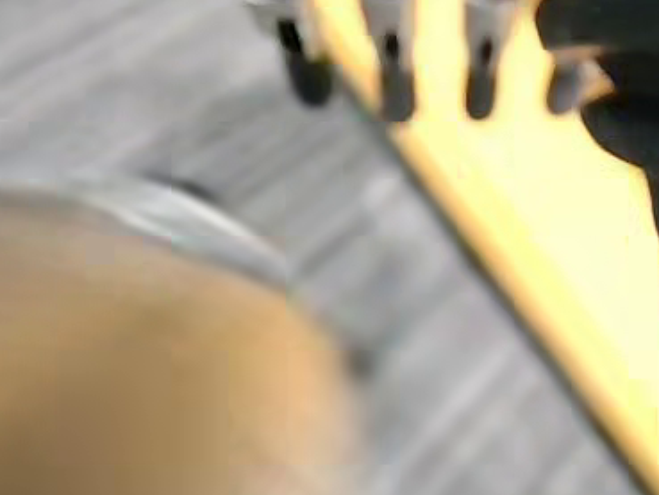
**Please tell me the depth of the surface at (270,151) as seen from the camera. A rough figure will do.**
Around 562 millimeters.

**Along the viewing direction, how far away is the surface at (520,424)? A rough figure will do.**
602 millimeters or so.

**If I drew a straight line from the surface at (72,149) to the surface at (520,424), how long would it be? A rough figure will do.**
Just about 539 millimeters.

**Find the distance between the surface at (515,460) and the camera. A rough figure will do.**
Roughly 597 millimeters.

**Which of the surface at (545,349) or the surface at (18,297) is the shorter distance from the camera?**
The nearer one is the surface at (18,297).

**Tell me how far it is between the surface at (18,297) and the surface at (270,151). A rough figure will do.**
roughly 441 millimeters

